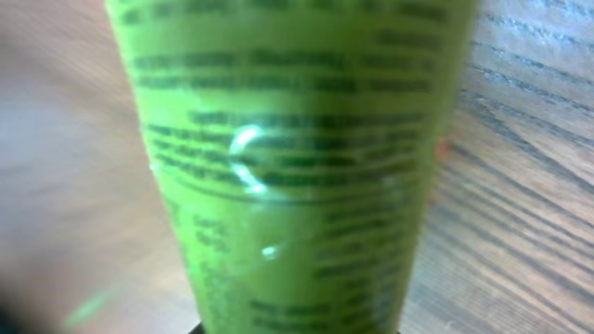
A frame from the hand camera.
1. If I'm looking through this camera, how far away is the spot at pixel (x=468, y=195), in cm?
11
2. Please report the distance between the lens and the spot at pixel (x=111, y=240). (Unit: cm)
22
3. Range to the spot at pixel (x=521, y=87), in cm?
9
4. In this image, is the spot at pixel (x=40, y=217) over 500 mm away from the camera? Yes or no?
no
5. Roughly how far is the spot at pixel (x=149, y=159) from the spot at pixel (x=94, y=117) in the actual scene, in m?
0.05
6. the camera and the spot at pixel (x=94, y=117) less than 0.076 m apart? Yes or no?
no
